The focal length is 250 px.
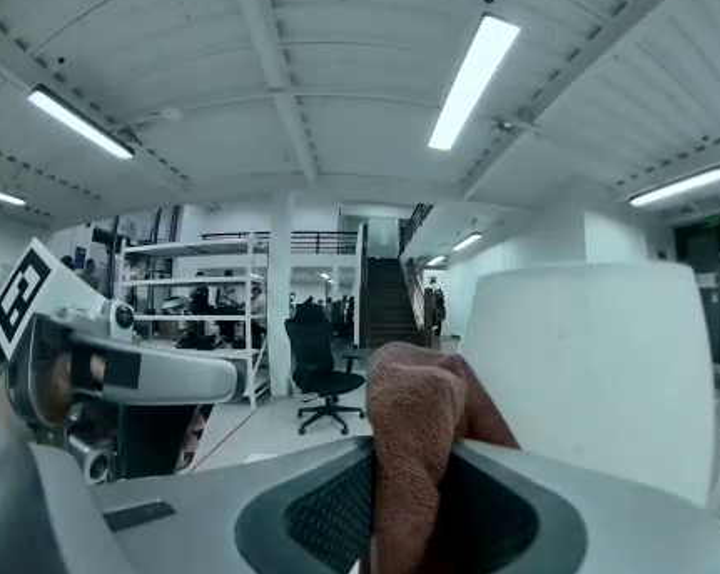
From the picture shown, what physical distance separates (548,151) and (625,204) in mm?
1647

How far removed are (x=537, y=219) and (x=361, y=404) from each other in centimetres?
357.7

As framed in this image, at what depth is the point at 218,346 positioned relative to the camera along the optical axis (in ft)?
9.67

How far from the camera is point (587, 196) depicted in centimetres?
231.8

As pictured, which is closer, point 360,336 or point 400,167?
point 400,167

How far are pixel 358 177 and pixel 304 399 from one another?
9.547ft

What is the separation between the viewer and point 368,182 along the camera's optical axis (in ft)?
10.99

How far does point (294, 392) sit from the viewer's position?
306.4cm

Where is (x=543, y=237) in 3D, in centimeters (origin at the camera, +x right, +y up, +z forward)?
(258.2, 78.1, 300.6)

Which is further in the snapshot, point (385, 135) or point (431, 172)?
point (431, 172)

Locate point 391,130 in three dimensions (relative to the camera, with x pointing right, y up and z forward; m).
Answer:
(0.269, 1.606, 2.403)

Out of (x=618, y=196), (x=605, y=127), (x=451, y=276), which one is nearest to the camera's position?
(x=605, y=127)

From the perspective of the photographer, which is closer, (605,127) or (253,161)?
(605,127)

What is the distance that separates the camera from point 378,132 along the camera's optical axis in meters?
2.45

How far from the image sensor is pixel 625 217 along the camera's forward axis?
2.25m

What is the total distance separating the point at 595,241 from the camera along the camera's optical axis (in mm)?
2246

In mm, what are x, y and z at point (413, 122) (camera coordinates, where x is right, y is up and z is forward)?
(455, 1612, 2225)

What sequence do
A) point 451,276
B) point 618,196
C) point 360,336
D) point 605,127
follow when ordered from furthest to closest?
point 451,276 > point 360,336 > point 618,196 > point 605,127

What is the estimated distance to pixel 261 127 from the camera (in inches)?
95.37

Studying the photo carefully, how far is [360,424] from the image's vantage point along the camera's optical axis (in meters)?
2.18

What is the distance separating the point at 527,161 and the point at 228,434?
165.22 inches

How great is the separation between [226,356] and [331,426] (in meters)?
1.37

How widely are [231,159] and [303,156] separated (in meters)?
1.06
